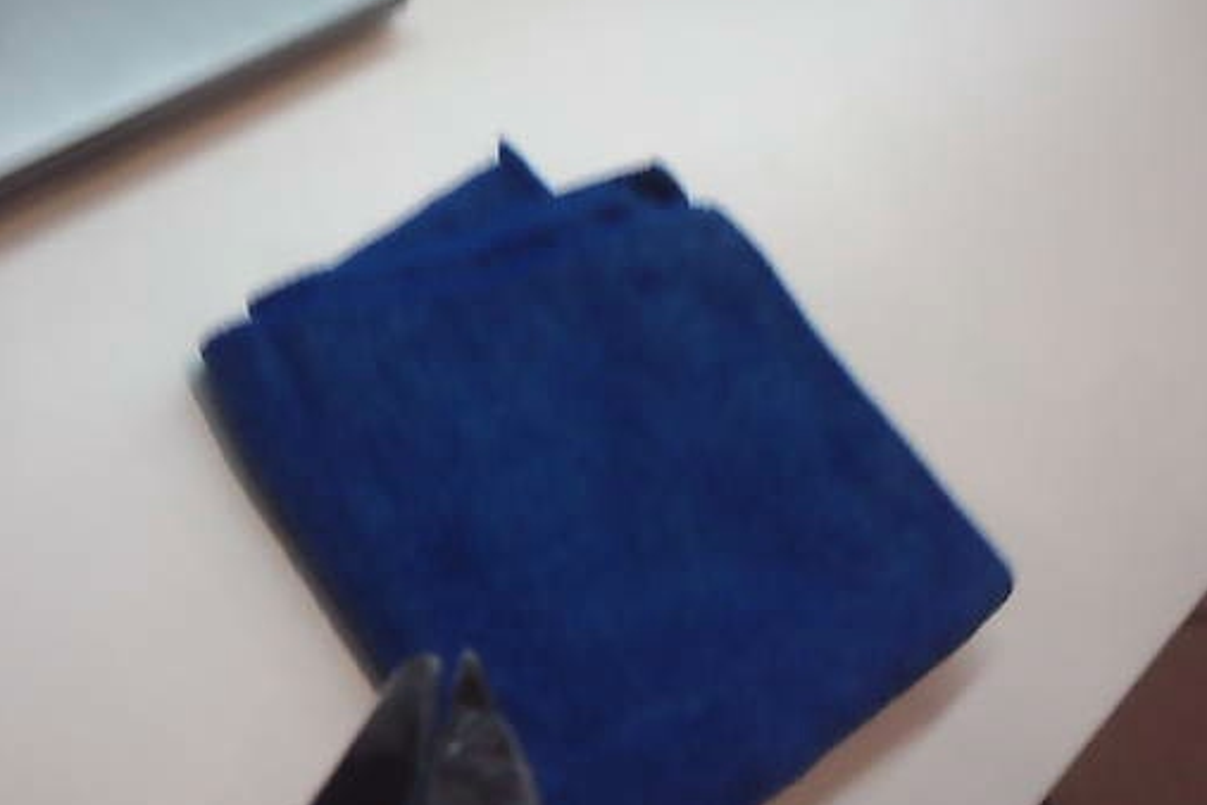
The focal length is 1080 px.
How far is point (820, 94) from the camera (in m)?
0.432
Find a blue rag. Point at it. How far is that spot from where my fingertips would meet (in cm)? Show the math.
Where the fingertips would meet: pixel (443, 703), depth: about 9.5 cm
Blue rag: pixel (553, 434), depth: about 27.2 cm
Forward = object depth - fingertip depth = 27.2 - 9.5 = 17.7 cm
Right of the fingertips: about 1.0 cm
Down from the fingertips: about 0.4 cm
Total distance = sqrt(forward^2 + right^2 + down^2) = sqrt(17.7^2 + 1.0^2 + 0.4^2) = 17.7 cm
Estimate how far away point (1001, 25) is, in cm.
52.1
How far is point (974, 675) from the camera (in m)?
0.289
